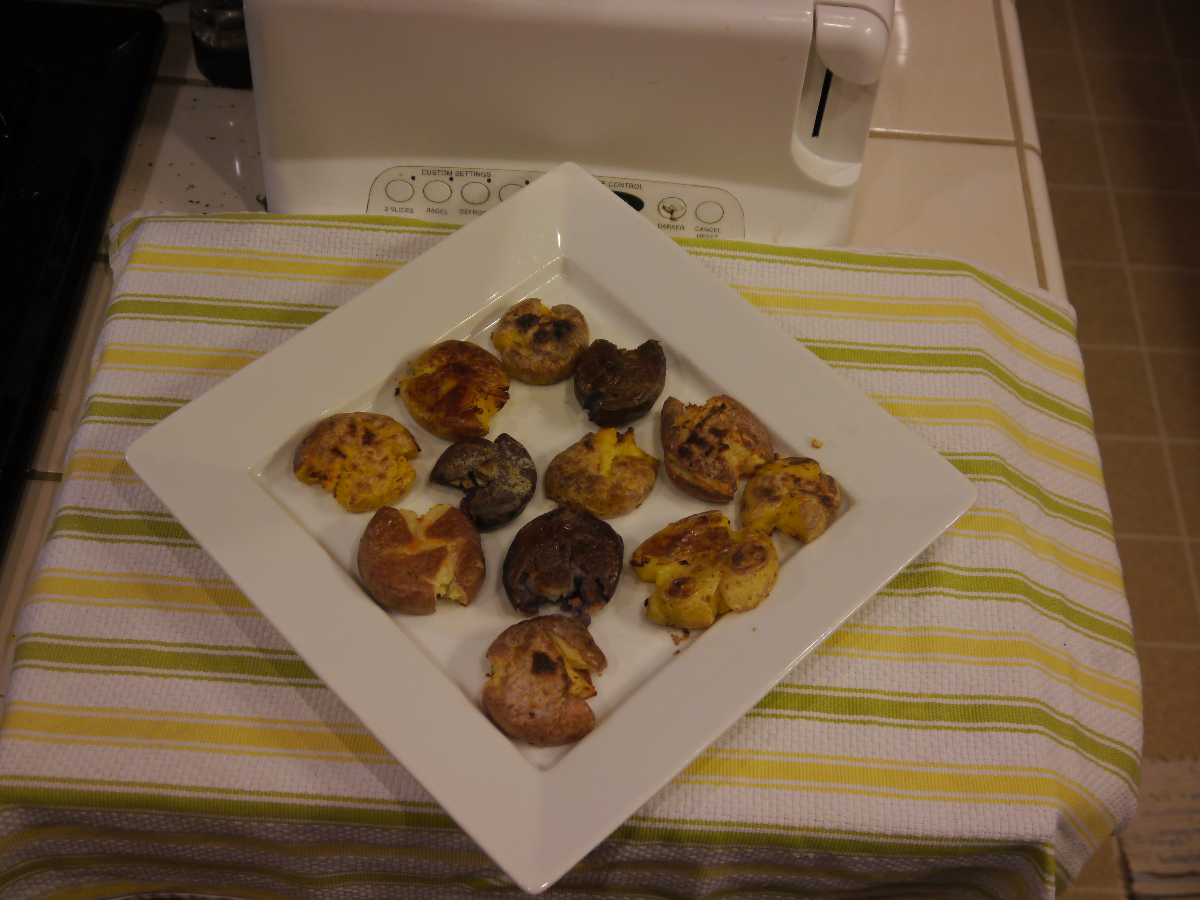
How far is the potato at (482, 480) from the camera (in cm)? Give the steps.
Endpoints: (450, 445), (519, 514)
True size ≈ 5.0 cm
Size in the image = √((519 − 450)² + (514 − 445)²) = 98 px
Focal length ≈ 1590 px
Depth = focal length × true size ÷ size in the image = 1590 × 5.0 ÷ 98 = 81.1 cm
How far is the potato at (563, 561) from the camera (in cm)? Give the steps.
Endpoints: (503, 561), (623, 561)
True size ≈ 5.9 cm
Size in the image = 623 − 503 = 120 px
Depth = focal length × true size ÷ size in the image = 1590 × 5.9 ÷ 120 = 78.2 cm
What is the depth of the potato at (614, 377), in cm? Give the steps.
Endpoints: (574, 383), (665, 383)
True size ≈ 4.9 cm
Size in the image = 665 − 574 = 91 px
Depth = focal length × true size ÷ size in the image = 1590 × 4.9 ÷ 91 = 85.6 cm
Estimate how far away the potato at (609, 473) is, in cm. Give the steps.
Endpoints: (544, 474), (656, 474)
True size ≈ 5.8 cm
Size in the image = 656 − 544 = 112 px
Depth = focal length × true size ÷ size in the image = 1590 × 5.8 ÷ 112 = 82.3 cm
